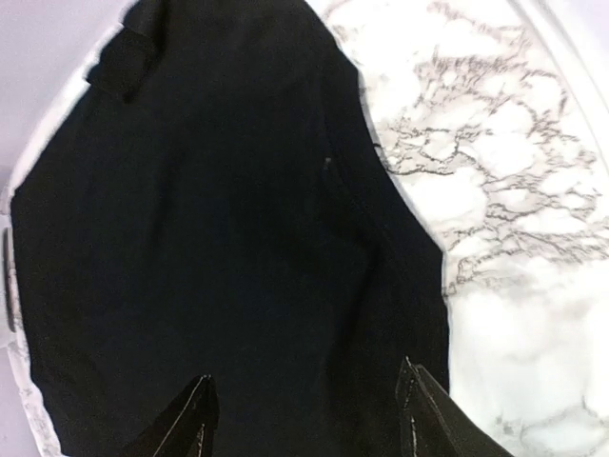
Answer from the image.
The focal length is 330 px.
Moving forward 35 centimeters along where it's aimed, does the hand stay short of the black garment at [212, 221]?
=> No.
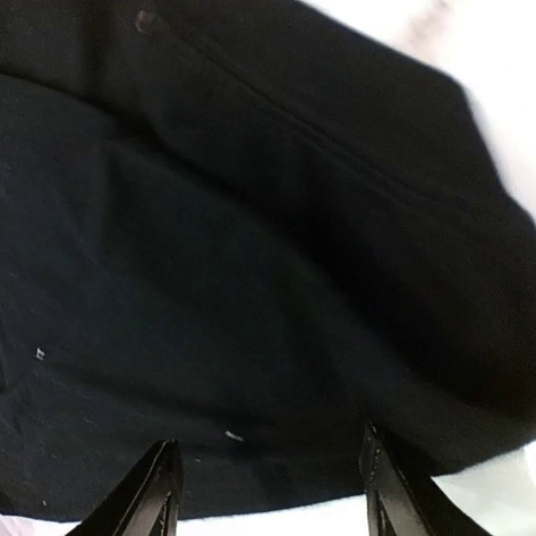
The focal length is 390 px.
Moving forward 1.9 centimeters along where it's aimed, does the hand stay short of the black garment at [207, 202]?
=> Yes.
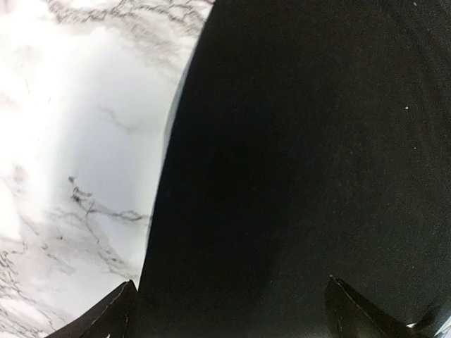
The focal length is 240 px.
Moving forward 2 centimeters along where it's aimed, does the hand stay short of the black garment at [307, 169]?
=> Yes.
